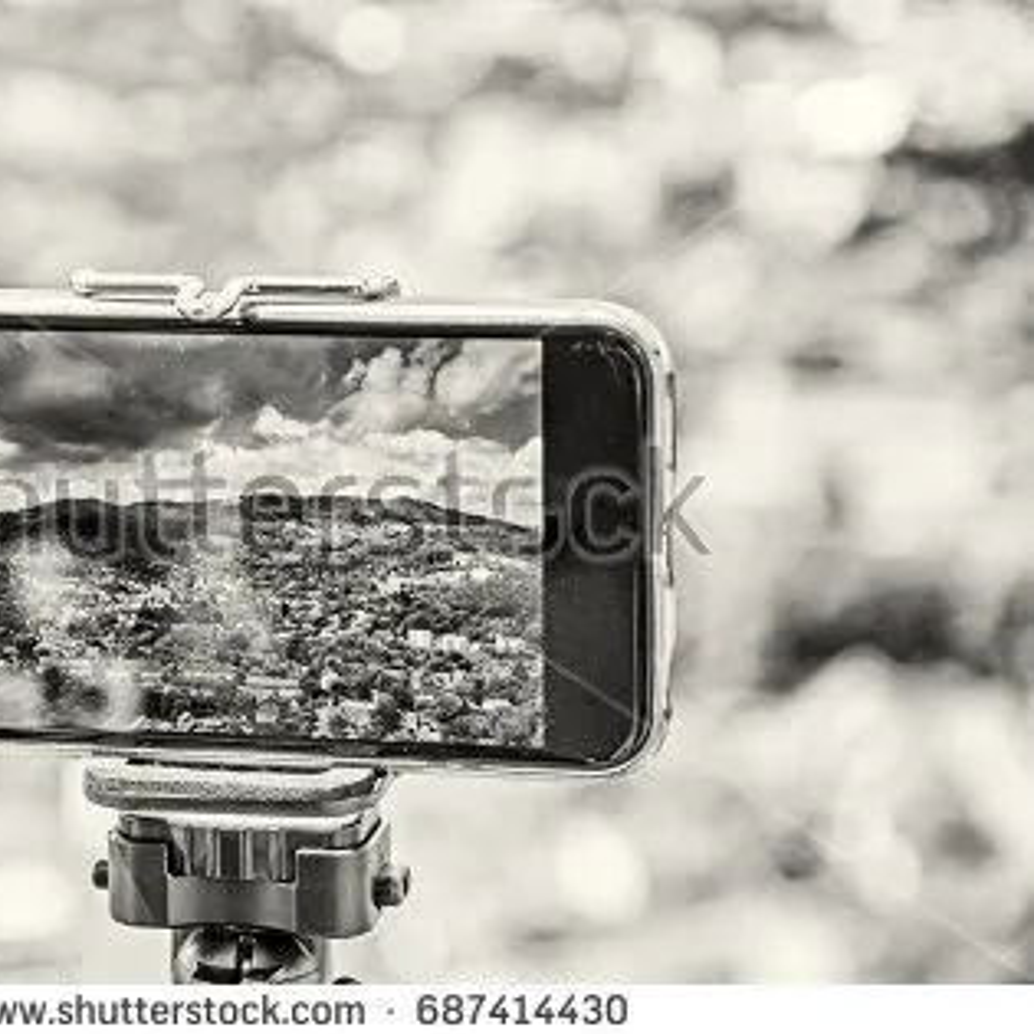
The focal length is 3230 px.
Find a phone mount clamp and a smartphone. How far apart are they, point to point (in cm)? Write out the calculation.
Phone mount clamp: pixel (247, 822), depth ≈ 48.1 cm
Smartphone: pixel (205, 526), depth ≈ 48.4 cm
Offset across the image ≈ 4.4 cm
Depth offset = 48.4 − 48.1 = 0.3 cm
Straight-line distance = √(offset across the image² + depth offset²) = √(4.4² + 0.3²) = 4.4 cm
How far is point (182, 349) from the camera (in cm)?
47.8
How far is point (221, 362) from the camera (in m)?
0.477
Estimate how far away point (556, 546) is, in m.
0.473
